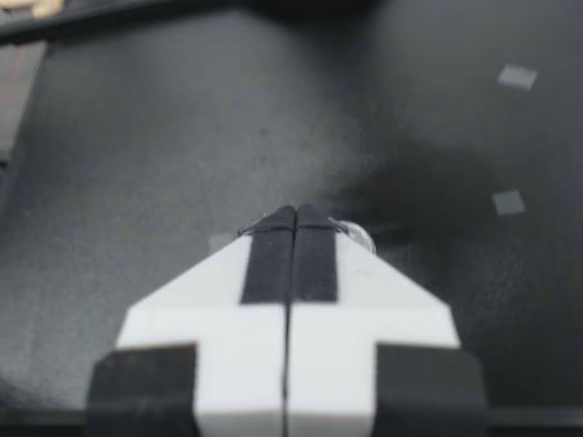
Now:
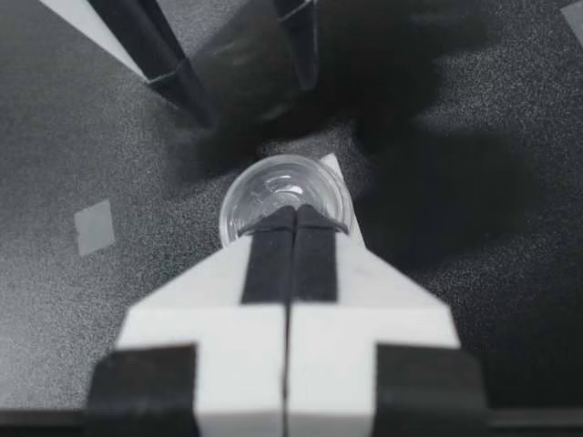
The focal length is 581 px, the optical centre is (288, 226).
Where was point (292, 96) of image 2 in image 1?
[348, 199]
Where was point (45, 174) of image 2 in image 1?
[195, 208]
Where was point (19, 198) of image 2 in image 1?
[176, 218]
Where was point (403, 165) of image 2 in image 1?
[399, 243]
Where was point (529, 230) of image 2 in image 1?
[455, 283]
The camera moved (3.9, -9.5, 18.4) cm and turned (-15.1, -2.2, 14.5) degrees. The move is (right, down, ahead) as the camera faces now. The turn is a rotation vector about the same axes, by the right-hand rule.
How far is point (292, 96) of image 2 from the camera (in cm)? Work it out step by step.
Match in image 1: (348, 199)
Lens distortion: small
Without the rotation = (348, 199) rotated by (15.1, 2.2, -14.5) degrees = (345, 23)
Shift in y = 23 − 96 = -73 px
Pixels from centre = 23 − 226 = -203 px
Depth = (focal length × move down − pixels from centre × move ahead) ÷ shift = (581 × (-9.5) − (-203) × 18.4) ÷ (-73) = (-5519.5 − (-3735.2)) ÷ (-73) = -1784.3 ÷ (-73) = 24.4 cm
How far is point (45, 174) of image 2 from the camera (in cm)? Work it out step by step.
Match in image 1: (195, 208)
Lens distortion: small
Without the rotation = (195, 208) rotated by (15.1, 2.2, -14.5) degrees = (193, 74)
Shift in x = 193 − 45 = 148 px
Pixels from centre = 193 − 288 = -95 px
Depth = (focal length × move right − pixels from centre × move ahead) ÷ shift = (581 × 3.9 − (-95) × 18.4) ÷ 148 = (2265.9 − (-1748)) ÷ 148 = 4013.9 ÷ 148 = 27.1 cm
